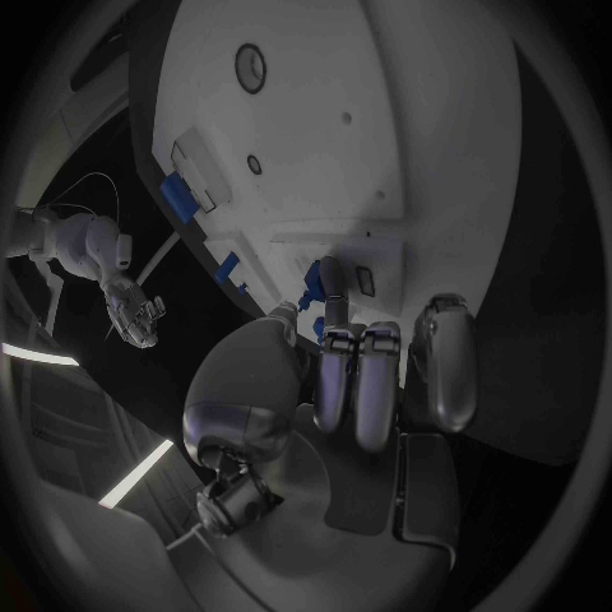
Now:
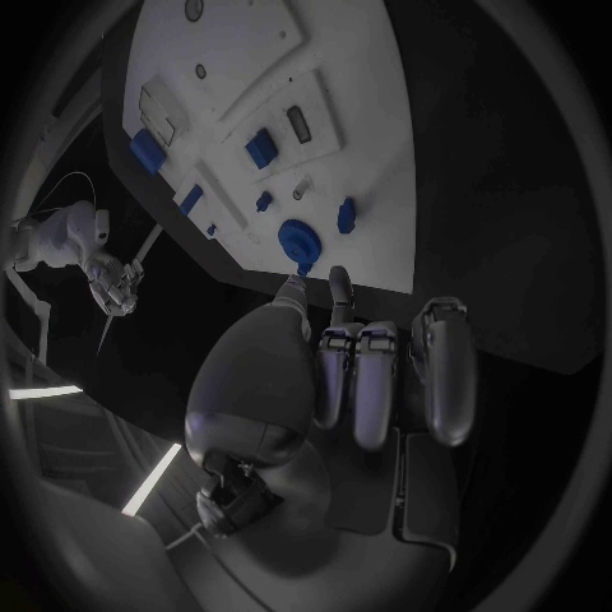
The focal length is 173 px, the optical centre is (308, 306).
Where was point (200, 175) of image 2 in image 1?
[239, 248]
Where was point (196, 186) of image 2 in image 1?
[233, 254]
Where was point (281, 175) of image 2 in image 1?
hidden
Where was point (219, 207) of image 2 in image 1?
[256, 279]
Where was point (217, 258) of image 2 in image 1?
[240, 295]
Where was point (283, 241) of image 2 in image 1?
[317, 333]
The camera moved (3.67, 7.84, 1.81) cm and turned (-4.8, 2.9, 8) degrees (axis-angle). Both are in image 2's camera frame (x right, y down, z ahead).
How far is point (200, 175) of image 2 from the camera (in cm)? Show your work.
Match in image 1: (239, 248)
Lens distortion: too large to triangulate
Depth ≈ 17.9 cm
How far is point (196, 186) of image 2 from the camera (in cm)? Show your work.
Match in image 1: (233, 254)
Lens distortion: too large to triangulate
Depth ≈ 19.5 cm
